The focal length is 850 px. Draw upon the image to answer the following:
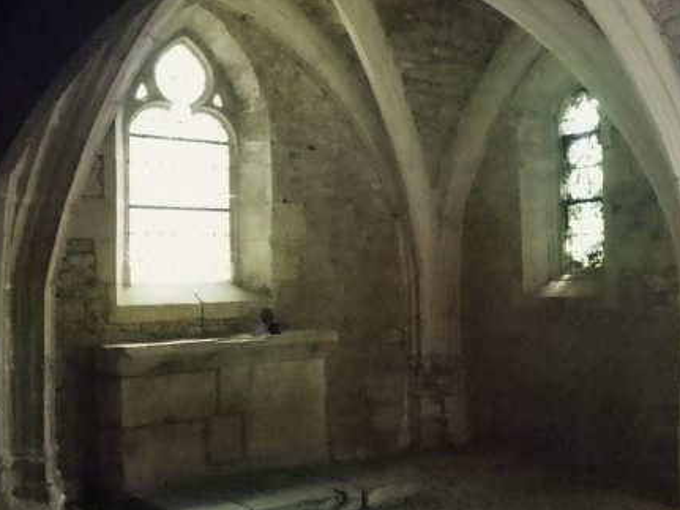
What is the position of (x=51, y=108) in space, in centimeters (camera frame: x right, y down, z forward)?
(-78, -40, 234)

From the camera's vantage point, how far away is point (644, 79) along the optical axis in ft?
15.1

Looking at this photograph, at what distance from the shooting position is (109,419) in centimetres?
537

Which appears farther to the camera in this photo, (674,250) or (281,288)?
(281,288)

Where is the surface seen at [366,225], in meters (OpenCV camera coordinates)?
(0.22, -0.24, 6.77)

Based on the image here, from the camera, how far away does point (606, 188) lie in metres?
5.85

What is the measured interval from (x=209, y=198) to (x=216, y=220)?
17cm

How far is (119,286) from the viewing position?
578cm

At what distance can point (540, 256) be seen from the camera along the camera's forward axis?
6503mm

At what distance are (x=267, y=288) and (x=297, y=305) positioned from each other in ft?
0.90

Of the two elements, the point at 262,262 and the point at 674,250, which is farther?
the point at 262,262

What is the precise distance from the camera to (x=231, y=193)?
6.47 m

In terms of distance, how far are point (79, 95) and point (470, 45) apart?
364 cm

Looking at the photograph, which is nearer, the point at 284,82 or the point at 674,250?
the point at 674,250

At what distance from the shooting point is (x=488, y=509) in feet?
16.7

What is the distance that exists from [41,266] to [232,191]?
110 inches

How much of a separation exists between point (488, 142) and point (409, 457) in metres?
2.56

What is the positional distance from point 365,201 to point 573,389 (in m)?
2.17

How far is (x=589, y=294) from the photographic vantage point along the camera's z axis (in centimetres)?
599

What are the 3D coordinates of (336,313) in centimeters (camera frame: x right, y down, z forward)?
(-2, 45, 660)

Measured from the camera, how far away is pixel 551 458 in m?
6.35
